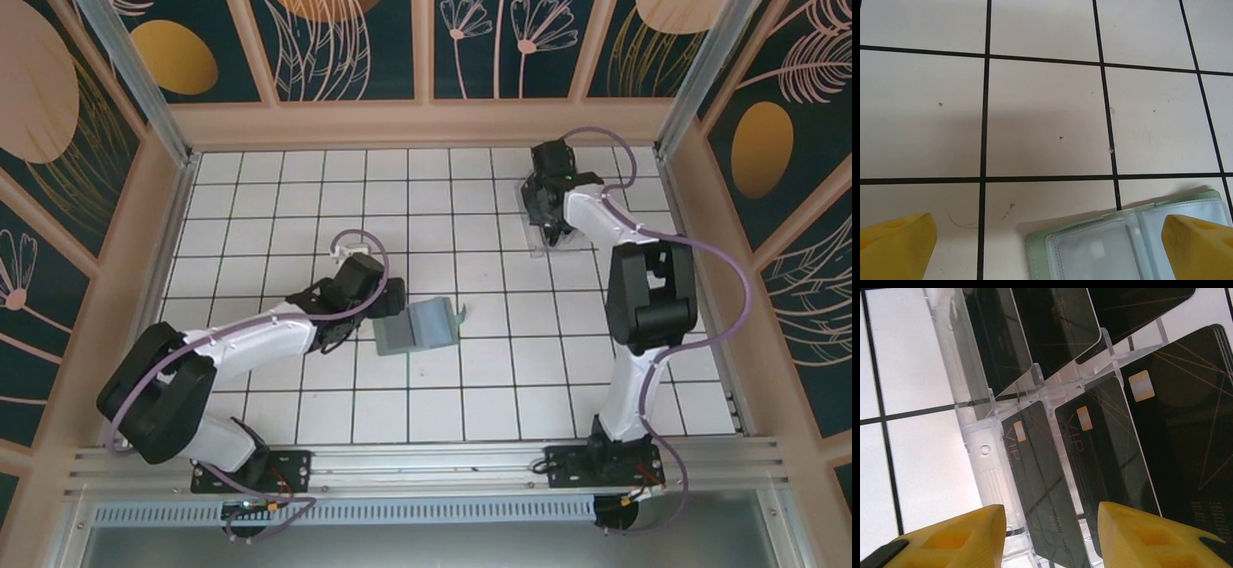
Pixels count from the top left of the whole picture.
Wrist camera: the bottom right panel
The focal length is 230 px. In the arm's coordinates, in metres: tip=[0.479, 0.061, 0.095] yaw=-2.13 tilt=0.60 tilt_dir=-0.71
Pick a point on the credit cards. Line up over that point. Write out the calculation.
Credit cards: pixel (1043, 480)
Spot straight below the gripper: (1038, 490)
Offset right in the picture ≈ -0.001 m
Offset up in the picture ≈ 0.011 m
Picture right, in the arm's axes = (cos(yaw), sin(yaw)) = (cos(-2.13), sin(-2.13)) = (-0.531, -0.848)
Picture up, in the arm's axes = (-sin(yaw), cos(yaw)) = (0.848, -0.531)
Move = offset right · picture right + offset up · picture up = -0.001 · (-0.531, -0.848) + 0.011 · (0.848, -0.531) = (0.010, -0.005) m
Target = tip + move = (0.479, 0.061) + (0.010, -0.005) = (0.489, 0.056) m
Length of the move = √(0.010² + (-0.005)²) = 0.011 m
Lined up to begin with (within 0.02 m)? 0.011 < 0.02, so yes
